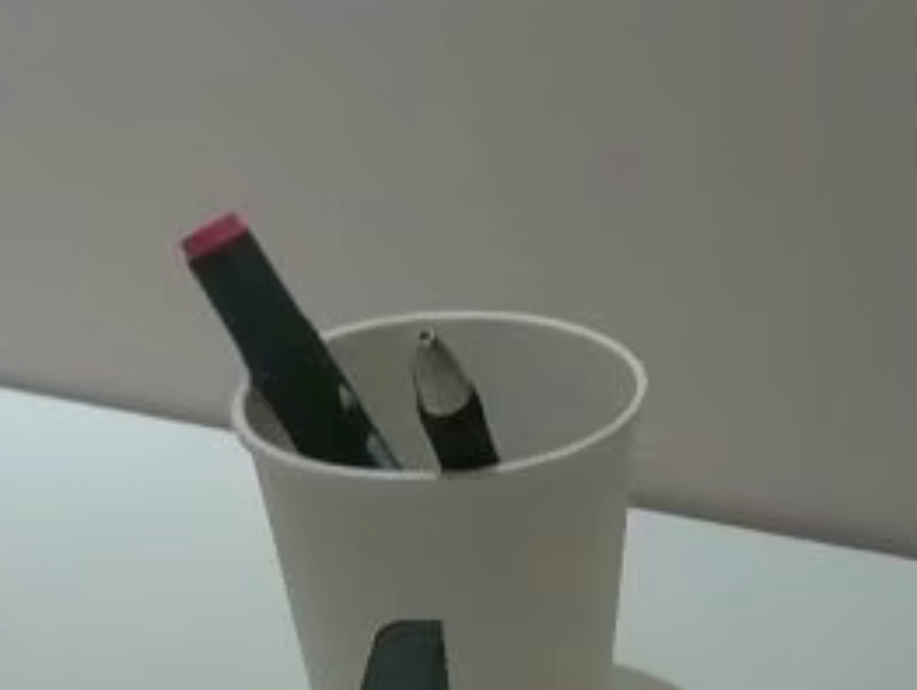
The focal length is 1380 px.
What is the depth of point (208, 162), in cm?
51.2
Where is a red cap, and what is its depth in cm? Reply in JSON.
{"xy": [218, 239], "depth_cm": 29.0}
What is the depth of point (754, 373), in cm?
45.9
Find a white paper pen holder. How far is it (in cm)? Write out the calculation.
Position in the image: (442, 576)
Endpoints: (286, 579), (617, 616)
Span in pixels = sqrt((617 - 286)**2 + (616 - 579)**2) = 333 px
Physical span ~ 7.2 cm
Distance from the camera = focal length * physical span / span in pixels = 1380 * 7.2 / 333 = 29.8 cm
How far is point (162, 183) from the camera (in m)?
0.523
